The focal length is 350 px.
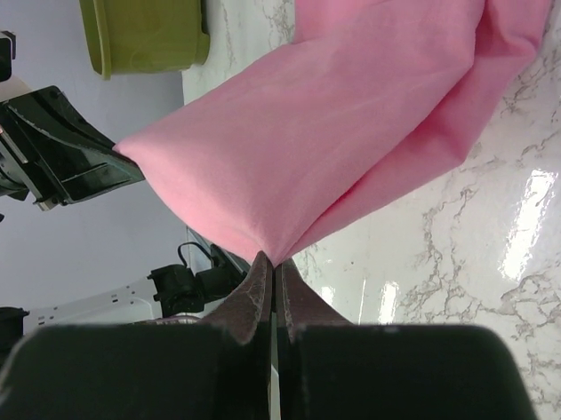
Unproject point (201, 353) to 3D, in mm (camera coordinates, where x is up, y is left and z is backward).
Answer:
(-13, 7, -32)

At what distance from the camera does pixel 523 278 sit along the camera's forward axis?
0.708ft

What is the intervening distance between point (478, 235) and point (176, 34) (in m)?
0.516

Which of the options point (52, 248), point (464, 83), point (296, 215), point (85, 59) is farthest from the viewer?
point (52, 248)

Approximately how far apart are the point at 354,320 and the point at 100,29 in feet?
1.650

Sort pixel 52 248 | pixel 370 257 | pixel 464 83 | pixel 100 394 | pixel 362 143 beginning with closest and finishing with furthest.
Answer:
pixel 100 394
pixel 362 143
pixel 464 83
pixel 370 257
pixel 52 248

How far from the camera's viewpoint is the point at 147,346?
3.3cm

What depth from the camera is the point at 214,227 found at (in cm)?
18.6

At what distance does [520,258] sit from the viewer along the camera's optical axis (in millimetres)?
215

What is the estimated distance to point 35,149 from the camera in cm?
30.3

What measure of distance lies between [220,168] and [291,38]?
25.7 cm

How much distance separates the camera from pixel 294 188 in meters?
0.159

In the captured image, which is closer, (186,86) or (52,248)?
(186,86)

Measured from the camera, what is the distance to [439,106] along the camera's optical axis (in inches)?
8.17

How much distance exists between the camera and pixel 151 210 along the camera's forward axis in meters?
0.885

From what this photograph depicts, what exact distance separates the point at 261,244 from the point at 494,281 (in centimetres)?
17.9

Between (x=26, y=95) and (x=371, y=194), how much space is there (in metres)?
0.307

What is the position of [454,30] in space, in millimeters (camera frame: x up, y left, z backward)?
(106, -103, -203)

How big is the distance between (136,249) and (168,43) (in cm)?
55.2

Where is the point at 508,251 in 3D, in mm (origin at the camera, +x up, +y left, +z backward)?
(-27, -146, -220)

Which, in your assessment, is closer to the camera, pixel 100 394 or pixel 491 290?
pixel 100 394

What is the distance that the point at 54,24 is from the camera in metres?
0.654

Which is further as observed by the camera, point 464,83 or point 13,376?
point 464,83
